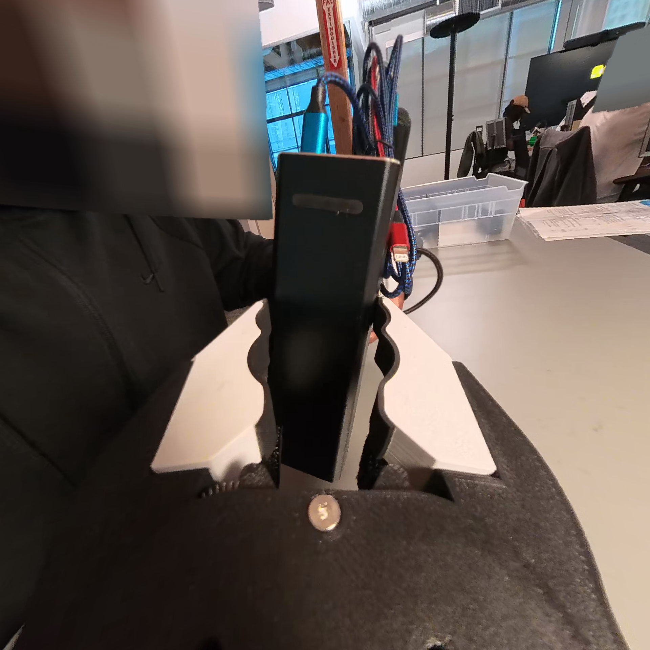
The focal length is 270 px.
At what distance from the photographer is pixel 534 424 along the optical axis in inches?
8.14

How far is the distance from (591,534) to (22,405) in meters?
0.35

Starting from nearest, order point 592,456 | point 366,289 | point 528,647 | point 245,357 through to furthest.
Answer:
point 528,647 → point 245,357 → point 366,289 → point 592,456

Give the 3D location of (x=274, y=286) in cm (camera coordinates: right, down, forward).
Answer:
(-2.4, -1.8, 12.8)

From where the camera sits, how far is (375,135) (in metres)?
0.14

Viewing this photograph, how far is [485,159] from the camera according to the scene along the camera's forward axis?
3.72m

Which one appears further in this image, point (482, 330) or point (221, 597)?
point (482, 330)

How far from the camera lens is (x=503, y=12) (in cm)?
485.2

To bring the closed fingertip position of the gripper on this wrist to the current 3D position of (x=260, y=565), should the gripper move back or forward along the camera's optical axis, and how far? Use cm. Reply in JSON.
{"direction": "back", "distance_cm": 11.0}

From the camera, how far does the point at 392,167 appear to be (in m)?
0.10

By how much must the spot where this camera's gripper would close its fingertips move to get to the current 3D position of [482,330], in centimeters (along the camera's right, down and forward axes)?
(18.2, 2.0, 15.9)

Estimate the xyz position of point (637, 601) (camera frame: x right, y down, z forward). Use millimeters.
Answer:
(144, 127, 125)

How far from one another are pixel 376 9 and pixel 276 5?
5.257 ft

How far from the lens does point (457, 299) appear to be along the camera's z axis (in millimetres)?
382

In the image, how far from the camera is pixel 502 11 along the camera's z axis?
15.236 feet

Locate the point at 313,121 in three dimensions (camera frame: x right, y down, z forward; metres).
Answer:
(-0.005, -0.085, 0.114)

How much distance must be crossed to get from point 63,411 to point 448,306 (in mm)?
407

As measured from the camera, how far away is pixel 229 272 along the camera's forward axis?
0.42 meters

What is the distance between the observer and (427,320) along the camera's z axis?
35.3 cm

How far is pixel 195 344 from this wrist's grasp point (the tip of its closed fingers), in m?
0.22

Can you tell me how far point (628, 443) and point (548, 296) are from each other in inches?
8.63

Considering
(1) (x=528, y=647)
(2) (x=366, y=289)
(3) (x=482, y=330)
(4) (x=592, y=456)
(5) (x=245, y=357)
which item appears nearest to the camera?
(1) (x=528, y=647)

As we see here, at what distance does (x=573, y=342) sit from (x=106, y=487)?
1.202ft

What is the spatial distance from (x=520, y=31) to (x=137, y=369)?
8.08m

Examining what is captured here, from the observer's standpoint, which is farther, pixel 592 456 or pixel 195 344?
pixel 195 344

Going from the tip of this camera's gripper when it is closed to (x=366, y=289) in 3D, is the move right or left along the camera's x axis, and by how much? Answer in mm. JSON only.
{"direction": "right", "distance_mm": 19}
